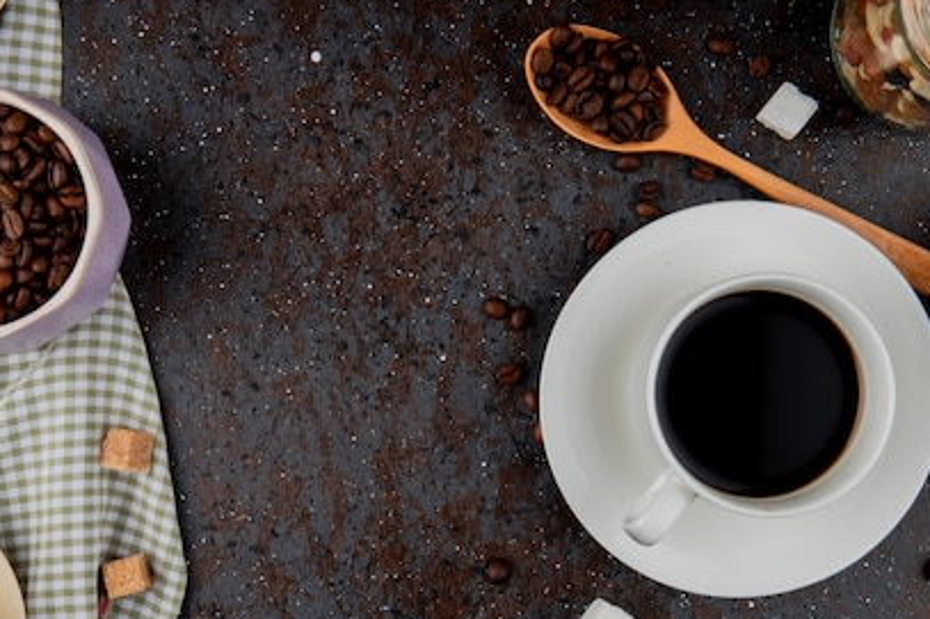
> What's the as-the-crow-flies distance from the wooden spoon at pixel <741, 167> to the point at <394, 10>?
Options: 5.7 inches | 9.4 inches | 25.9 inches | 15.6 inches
5.7 inches
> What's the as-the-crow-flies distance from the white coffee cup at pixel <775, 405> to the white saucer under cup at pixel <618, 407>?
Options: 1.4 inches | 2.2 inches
2.2 inches
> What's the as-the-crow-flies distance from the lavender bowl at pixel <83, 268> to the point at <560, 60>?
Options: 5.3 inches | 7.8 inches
7.8 inches
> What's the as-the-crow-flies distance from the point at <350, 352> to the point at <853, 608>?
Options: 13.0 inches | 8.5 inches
8.5 inches
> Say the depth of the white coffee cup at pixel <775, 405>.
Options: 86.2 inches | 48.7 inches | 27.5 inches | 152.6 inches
27.5 inches
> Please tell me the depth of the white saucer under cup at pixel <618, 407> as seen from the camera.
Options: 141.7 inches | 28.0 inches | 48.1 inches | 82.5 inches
28.0 inches
